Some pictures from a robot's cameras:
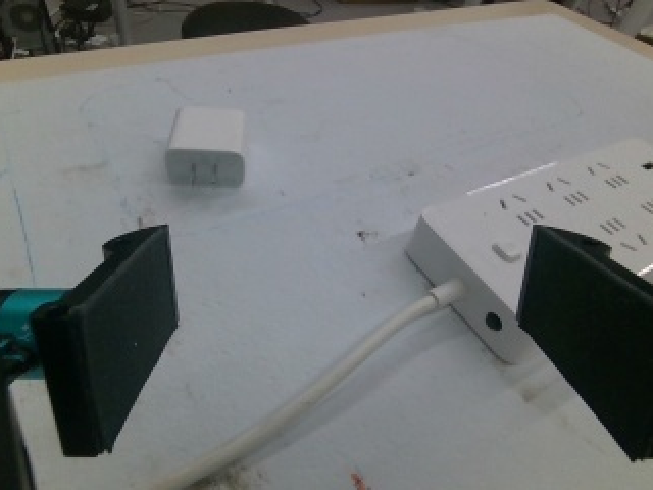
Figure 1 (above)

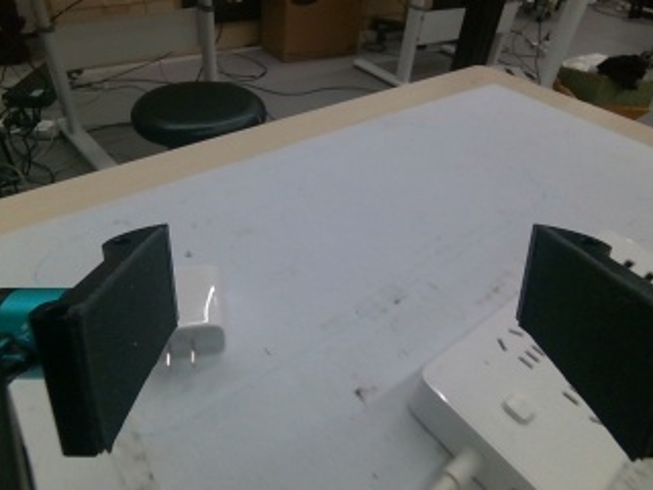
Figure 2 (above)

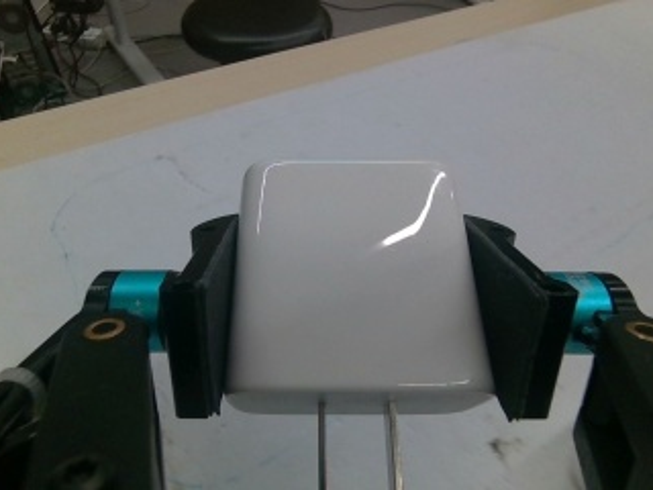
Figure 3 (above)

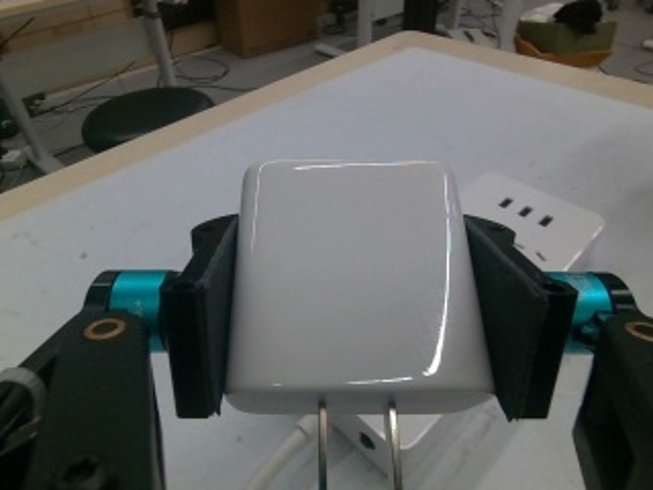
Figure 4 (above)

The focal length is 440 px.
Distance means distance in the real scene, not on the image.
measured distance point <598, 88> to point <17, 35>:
215.0 centimeters
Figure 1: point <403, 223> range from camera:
27.6 centimeters
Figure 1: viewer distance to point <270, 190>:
27.9 centimeters
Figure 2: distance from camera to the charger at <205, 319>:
23.8 centimeters
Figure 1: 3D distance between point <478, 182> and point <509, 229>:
8.6 centimeters
